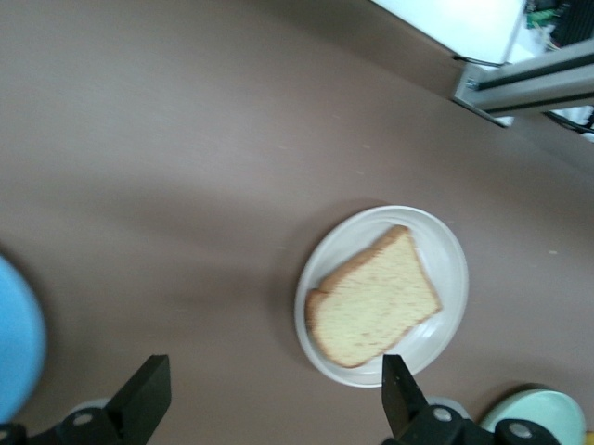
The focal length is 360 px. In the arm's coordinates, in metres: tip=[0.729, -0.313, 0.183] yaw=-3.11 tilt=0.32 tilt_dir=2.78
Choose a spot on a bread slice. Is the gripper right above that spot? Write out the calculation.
Bread slice: pixel (380, 294)
Where the gripper would land: (229, 252)
Error right in the picture ≈ 0.147 m
Error up in the picture ≈ -0.054 m
Picture right, in the arm's axes = (cos(yaw), sin(yaw)) = (cos(-3.11), sin(-3.11)) = (-1.000, -0.032)
Picture up, in the arm's axes = (-sin(yaw), cos(yaw)) = (0.032, -1.000)
Move = error right * picture right + error up * picture up = 0.147 * (-1.000, -0.032) + (-0.054) * (0.032, -1.000) = (-0.149, 0.049) m
Goal = tip + move = (0.729, -0.313) + (-0.149, 0.049) = (0.580, -0.264) m
Distance to move = sqrt((-0.149)^2 + 0.049^2) = 0.157 m
Lined up (within 0.02 m)? 0.157 >= 0.02, so no
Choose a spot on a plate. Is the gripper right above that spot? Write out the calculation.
Plate: pixel (355, 234)
Where the gripper would land: (229, 252)
Error right in the picture ≈ 0.126 m
Error up in the picture ≈ 0.009 m
Picture right, in the arm's axes = (cos(yaw), sin(yaw)) = (cos(-3.11), sin(-3.11)) = (-1.000, -0.032)
Picture up, in the arm's axes = (-sin(yaw), cos(yaw)) = (0.032, -1.000)
Move = error right * picture right + error up * picture up = 0.126 * (-1.000, -0.032) + 0.009 * (0.032, -1.000) = (-0.126, -0.013) m
Goal = tip + move = (0.729, -0.313) + (-0.126, -0.013) = (0.603, -0.326) m
Distance to move = sqrt((-0.126)^2 + (-0.013)^2) = 0.127 m
Lined up (within 0.02 m)? 0.127 >= 0.02, so no
